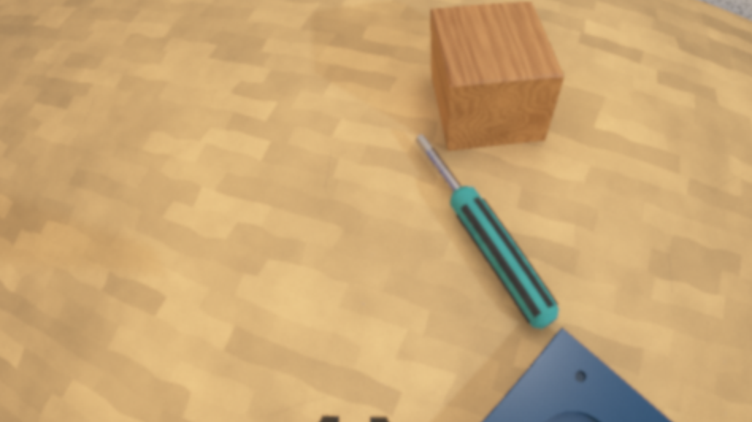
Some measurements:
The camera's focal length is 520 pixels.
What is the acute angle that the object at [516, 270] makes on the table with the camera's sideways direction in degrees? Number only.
61
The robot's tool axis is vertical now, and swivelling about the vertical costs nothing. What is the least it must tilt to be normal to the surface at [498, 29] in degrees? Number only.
0
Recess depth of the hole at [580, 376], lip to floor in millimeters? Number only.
4
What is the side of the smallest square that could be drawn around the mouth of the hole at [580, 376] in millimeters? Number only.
5
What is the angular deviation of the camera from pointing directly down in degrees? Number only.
28
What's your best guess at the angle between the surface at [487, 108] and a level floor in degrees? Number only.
90
